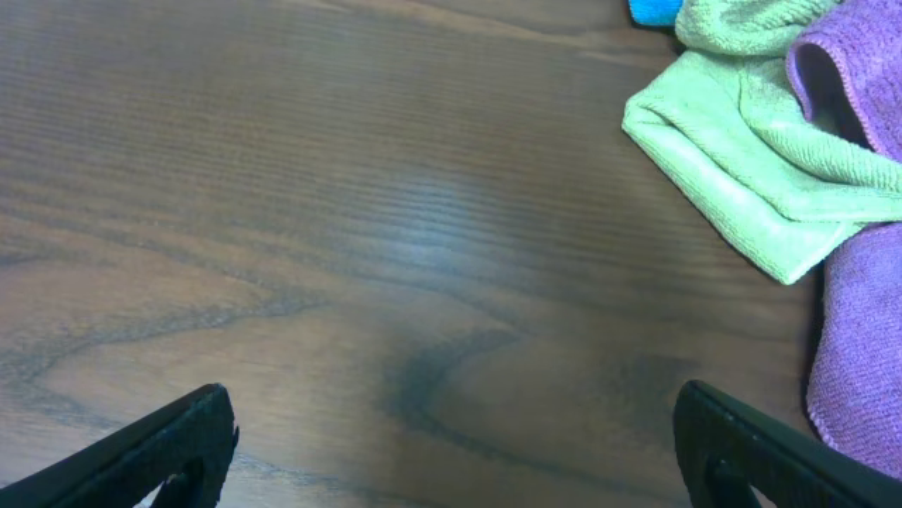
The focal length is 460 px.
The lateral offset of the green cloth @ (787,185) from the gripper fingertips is 15.4 cm right.
